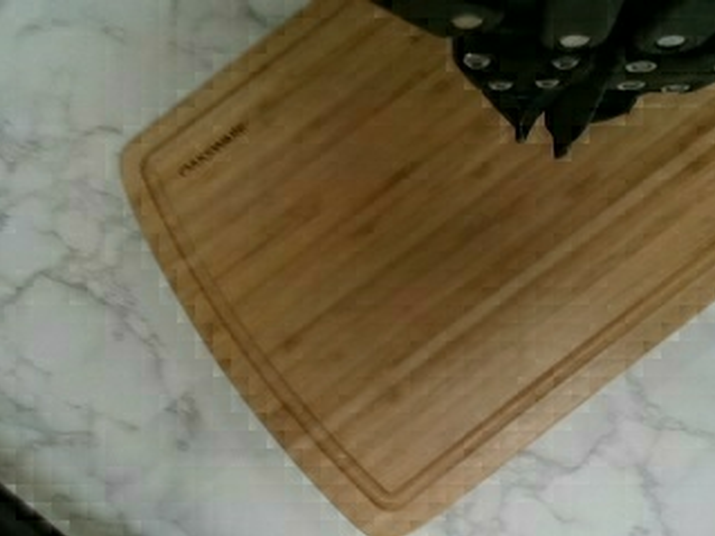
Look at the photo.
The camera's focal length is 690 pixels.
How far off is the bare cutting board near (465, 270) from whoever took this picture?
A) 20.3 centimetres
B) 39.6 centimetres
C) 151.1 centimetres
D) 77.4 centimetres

B) 39.6 centimetres

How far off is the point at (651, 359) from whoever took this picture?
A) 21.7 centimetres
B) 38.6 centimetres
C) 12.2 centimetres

B) 38.6 centimetres

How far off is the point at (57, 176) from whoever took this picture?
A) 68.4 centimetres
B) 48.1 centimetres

B) 48.1 centimetres

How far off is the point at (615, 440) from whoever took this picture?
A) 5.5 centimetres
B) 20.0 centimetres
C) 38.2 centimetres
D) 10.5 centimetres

C) 38.2 centimetres

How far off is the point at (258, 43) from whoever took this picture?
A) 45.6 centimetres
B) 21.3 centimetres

A) 45.6 centimetres

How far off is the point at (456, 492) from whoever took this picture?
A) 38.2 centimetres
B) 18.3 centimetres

A) 38.2 centimetres

